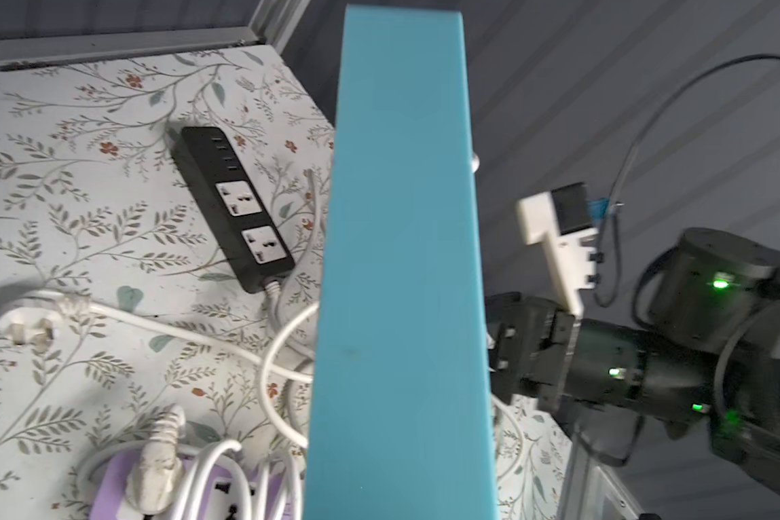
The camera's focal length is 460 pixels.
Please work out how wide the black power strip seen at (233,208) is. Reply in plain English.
Around 55 mm across.

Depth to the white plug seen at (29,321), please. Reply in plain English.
298 mm, roughly.

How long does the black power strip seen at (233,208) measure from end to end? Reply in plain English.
I'd put the black power strip seen at (233,208) at 162 mm.

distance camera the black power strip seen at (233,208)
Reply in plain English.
430 mm or so.

